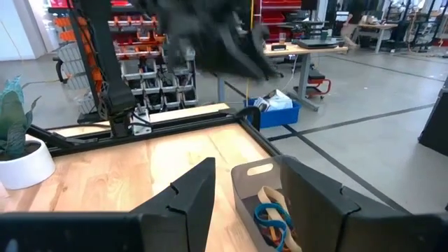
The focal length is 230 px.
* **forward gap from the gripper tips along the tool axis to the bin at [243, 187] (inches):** 11.0
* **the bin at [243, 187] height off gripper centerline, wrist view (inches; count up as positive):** -8.2
